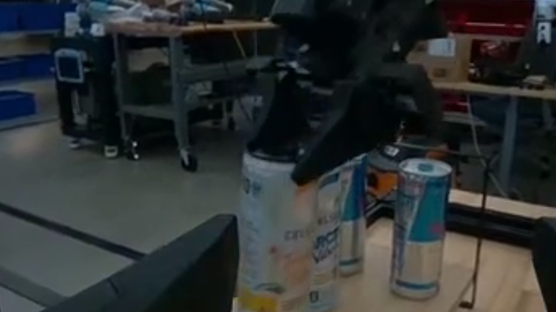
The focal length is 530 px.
If the white can at x=278, y=204 were pushed sideways until it fit snugly against the Red Bull can at x=422, y=186, which way would it travel in the photo, left or right?
Answer: right
If the white can at x=278, y=204 shifted slightly left in the frame, would the horizontal distance between the white can at x=278, y=204 and the Red Bull can at x=422, y=186 shrink?
Answer: no
